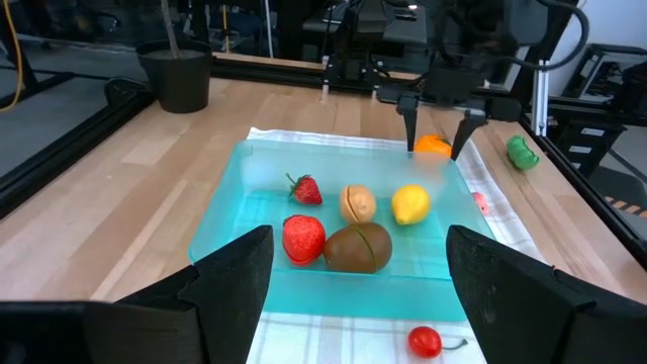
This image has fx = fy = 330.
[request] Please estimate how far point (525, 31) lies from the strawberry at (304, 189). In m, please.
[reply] Approximately 0.302m
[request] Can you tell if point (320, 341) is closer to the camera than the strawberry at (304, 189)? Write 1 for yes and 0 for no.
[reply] 1
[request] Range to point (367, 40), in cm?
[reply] Approximately 65.3cm
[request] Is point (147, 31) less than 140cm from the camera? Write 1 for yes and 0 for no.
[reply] 0
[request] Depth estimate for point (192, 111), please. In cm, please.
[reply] Approximately 57.8cm
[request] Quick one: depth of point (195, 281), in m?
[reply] Approximately 0.069m
